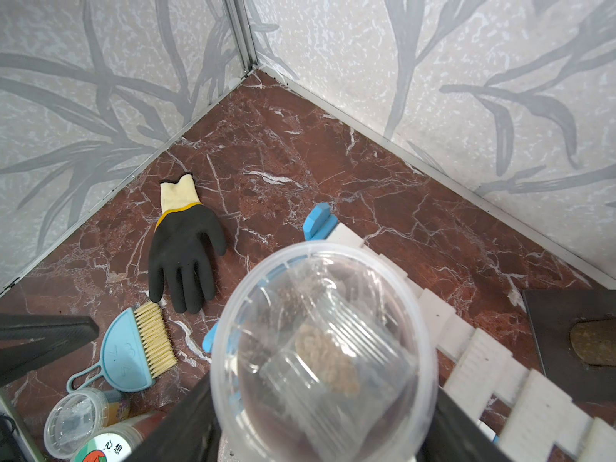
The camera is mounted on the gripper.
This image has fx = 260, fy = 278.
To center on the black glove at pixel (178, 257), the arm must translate left.
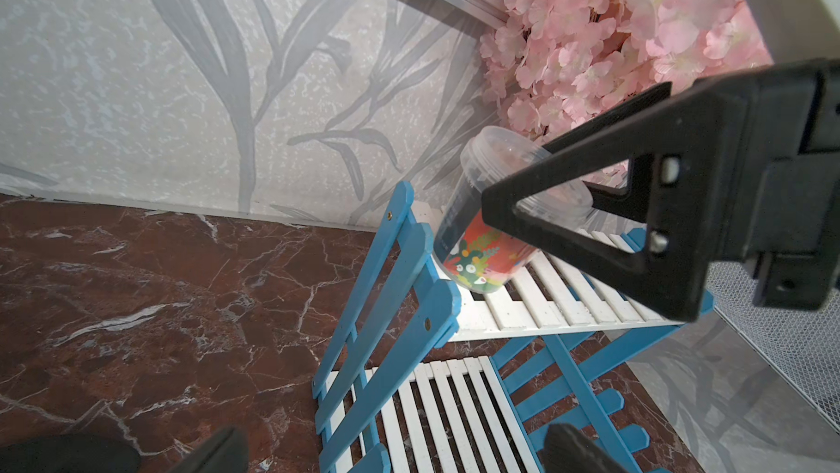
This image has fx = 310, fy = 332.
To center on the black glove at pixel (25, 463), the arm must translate left.
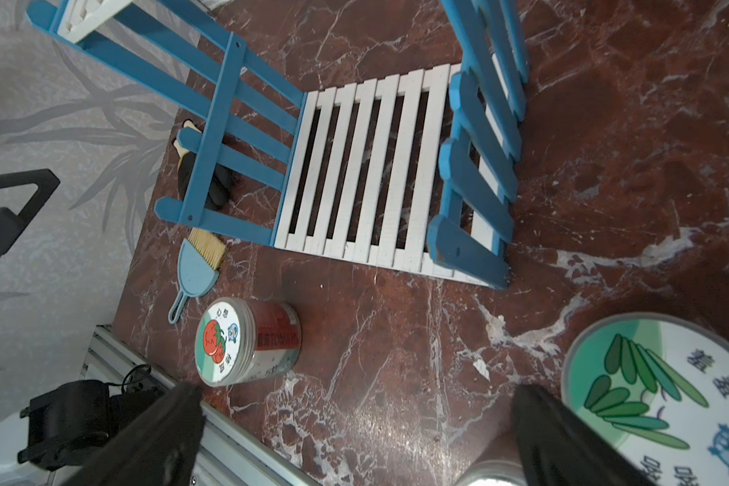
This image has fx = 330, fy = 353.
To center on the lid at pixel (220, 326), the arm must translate left.
